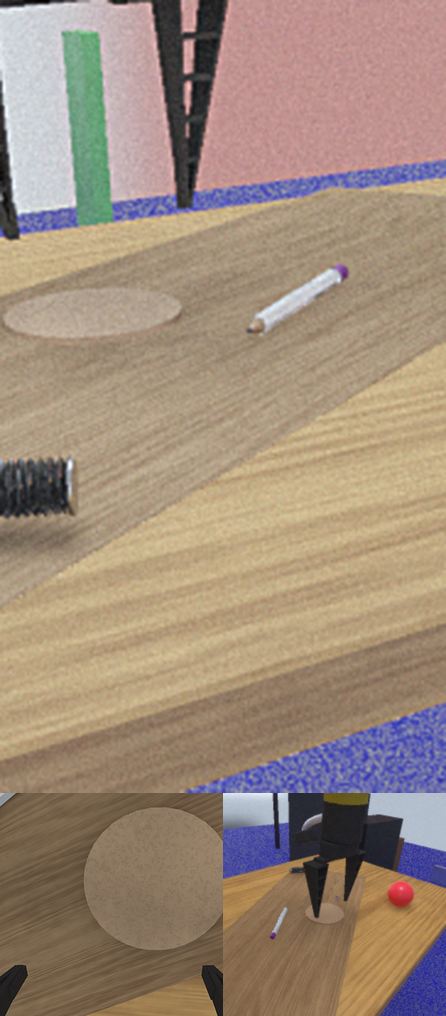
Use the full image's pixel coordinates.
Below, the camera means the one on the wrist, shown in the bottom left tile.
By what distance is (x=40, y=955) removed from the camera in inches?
7.55

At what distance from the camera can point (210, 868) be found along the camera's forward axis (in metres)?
0.152

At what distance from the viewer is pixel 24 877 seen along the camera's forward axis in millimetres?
171

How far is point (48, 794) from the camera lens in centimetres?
15.1

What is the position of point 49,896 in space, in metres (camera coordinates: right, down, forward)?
(-0.041, -0.005, 0.174)

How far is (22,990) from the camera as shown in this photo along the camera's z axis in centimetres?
20.6

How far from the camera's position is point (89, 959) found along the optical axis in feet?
0.620

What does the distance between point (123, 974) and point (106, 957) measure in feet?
0.064

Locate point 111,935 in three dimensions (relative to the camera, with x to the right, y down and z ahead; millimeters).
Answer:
(0, 21, 180)

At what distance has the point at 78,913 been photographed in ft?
0.579

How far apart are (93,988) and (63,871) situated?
0.092 metres

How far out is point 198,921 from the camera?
0.165 m
